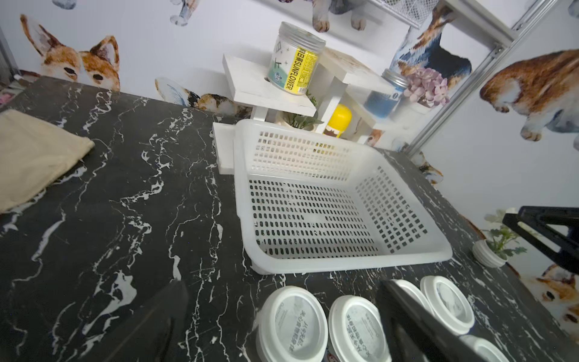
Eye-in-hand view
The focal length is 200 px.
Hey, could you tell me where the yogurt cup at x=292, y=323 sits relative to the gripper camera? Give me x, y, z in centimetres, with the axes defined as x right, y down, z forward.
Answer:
(1.0, 14.0, 20.6)
